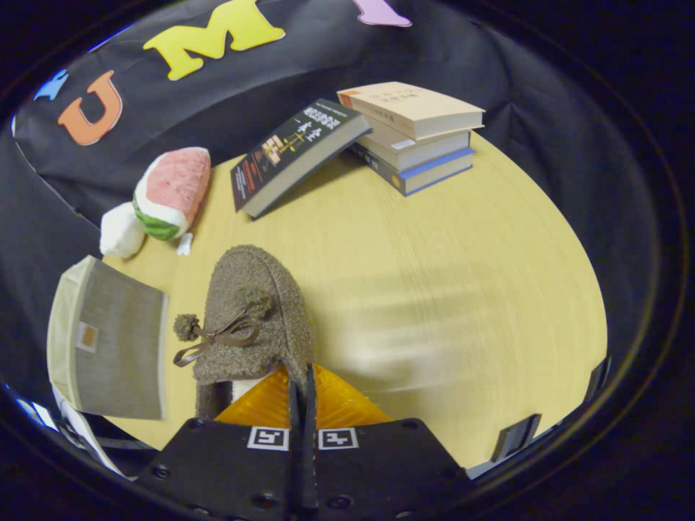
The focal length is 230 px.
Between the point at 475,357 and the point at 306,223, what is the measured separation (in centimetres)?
31.1

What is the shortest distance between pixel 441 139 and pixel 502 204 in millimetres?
153

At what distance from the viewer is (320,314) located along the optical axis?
26.1cm

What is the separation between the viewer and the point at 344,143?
317 millimetres

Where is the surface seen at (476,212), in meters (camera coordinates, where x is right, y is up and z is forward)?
(0.201, 0.083, 0.310)

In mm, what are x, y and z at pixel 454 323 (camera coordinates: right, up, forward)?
(120, -77, 228)

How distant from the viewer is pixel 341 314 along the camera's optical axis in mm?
258

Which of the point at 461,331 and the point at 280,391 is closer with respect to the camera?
the point at 280,391

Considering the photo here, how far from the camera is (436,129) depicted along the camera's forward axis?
0.887ft

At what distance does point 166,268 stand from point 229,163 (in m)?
0.353

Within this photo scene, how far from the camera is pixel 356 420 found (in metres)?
0.074

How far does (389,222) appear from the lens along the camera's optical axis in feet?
1.062

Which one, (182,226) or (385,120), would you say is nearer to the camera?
(385,120)

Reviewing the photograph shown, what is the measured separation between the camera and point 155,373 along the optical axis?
0.736 feet

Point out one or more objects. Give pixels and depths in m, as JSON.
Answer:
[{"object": "dark-covered book", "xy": [295, 155], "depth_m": 0.321}, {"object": "plush watermelon slice", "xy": [171, 192], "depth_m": 0.336}, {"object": "wooden table", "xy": [457, 275], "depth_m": 0.260}]

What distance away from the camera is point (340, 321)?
252mm

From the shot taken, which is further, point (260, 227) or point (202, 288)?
point (260, 227)

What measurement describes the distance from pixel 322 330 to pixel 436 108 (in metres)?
0.392
